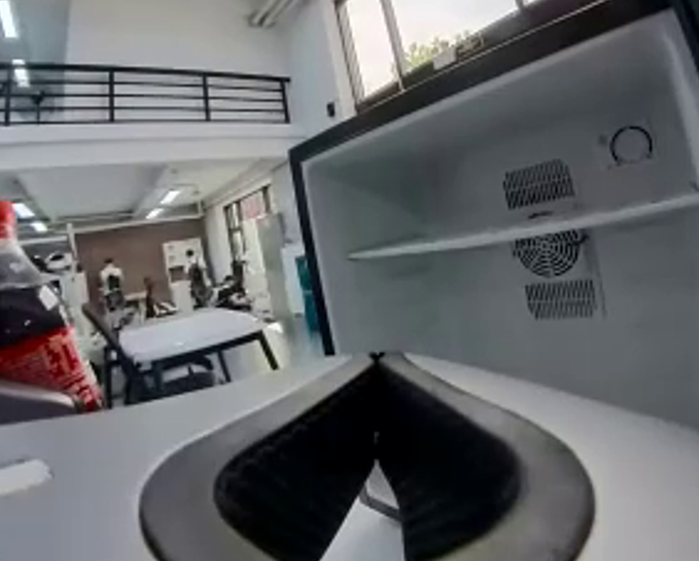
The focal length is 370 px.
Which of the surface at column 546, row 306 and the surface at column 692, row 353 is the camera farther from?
Farther: the surface at column 546, row 306
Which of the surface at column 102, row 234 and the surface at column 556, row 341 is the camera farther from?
Farther: the surface at column 102, row 234
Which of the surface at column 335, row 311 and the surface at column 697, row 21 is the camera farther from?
Farther: the surface at column 335, row 311
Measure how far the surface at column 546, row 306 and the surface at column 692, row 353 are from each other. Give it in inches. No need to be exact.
It comes to 7 in.
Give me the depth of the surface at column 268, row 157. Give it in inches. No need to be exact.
Around 192 in.
